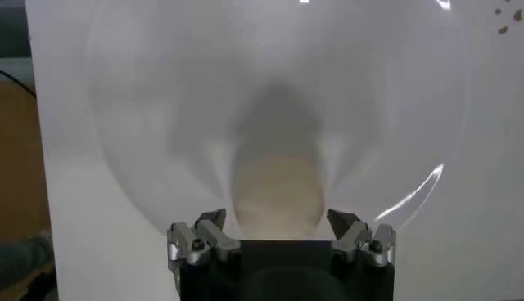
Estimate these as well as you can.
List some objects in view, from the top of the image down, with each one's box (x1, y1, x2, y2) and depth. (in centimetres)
1. white plate: [28, 0, 524, 300], 25.2 cm
2. beige egg: [233, 156, 324, 239], 24.6 cm

